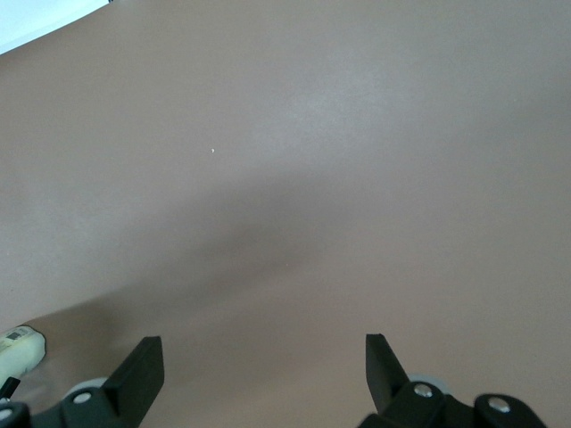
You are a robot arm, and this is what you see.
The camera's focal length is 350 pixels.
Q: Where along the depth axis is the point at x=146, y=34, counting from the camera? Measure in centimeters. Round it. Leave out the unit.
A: 49
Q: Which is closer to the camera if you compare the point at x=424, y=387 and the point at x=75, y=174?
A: point at x=424, y=387
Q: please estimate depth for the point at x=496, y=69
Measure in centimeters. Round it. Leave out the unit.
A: 50
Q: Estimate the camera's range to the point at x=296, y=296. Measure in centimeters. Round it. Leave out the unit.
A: 56
